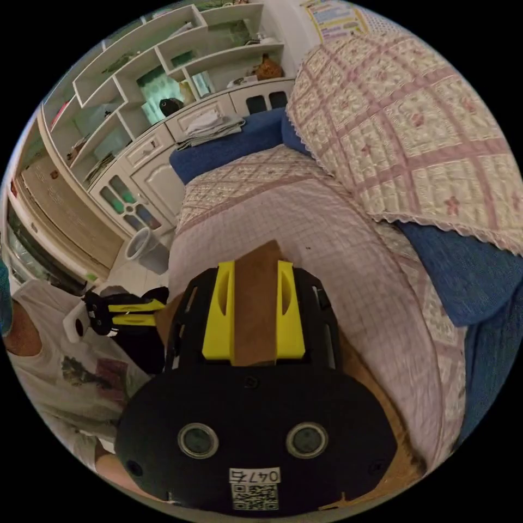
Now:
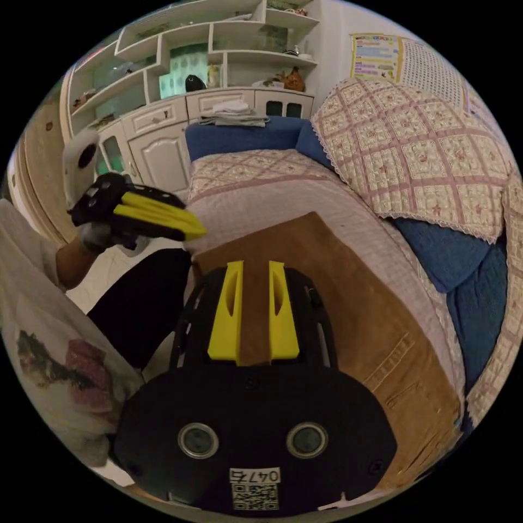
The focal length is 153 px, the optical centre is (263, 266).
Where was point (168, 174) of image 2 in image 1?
[176, 195]
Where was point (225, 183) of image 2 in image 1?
[203, 210]
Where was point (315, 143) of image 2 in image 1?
[293, 135]
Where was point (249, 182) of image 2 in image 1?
[221, 207]
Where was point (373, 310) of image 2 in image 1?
hidden
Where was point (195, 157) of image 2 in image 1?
[186, 181]
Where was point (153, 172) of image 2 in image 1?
[162, 197]
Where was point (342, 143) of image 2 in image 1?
[316, 127]
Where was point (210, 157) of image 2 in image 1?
[198, 179]
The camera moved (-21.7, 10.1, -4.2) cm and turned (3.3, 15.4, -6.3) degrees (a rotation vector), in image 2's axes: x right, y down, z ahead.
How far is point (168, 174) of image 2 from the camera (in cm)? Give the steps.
In image 1: (176, 195)
Lens distortion: too large to triangulate
Depth by eye ≈ 104.7 cm
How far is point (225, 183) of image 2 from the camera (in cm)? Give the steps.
In image 1: (203, 210)
Lens distortion: too large to triangulate
Depth by eye ≈ 53.4 cm
